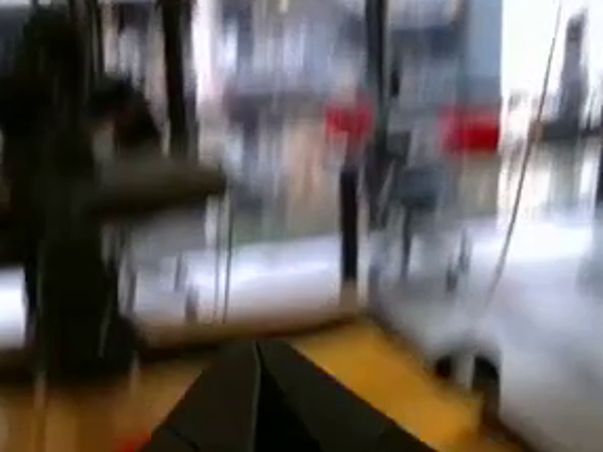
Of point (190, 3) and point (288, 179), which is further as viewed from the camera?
point (288, 179)

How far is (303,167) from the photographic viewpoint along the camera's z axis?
345.2 centimetres

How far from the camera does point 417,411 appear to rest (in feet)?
2.184

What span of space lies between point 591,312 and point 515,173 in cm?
84.0

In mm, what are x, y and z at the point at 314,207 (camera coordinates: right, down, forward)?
(46, -92, 3499)

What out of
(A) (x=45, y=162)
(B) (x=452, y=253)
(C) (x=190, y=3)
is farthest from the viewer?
(B) (x=452, y=253)

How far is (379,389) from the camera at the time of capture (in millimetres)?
706

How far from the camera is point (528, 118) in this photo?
3.750 m

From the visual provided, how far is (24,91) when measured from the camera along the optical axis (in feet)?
1.678

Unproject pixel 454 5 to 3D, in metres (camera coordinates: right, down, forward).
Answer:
(0.722, -1.070, 3.516)

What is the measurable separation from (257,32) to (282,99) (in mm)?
338

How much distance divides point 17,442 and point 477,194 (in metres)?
3.394

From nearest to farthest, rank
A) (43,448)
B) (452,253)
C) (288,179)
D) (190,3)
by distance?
(43,448) < (190,3) < (288,179) < (452,253)

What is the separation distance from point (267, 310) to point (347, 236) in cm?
255.9

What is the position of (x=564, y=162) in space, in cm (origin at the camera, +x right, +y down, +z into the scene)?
(136.3, -32.9, 388.9)

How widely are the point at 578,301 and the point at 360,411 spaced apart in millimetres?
3667

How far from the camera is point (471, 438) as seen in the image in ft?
2.151

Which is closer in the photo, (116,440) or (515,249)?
(116,440)

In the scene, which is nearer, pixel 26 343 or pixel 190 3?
pixel 26 343

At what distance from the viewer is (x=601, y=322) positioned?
3.273 m

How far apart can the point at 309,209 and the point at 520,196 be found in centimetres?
117.0

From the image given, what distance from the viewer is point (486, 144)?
11.501ft

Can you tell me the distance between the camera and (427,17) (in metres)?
3.491
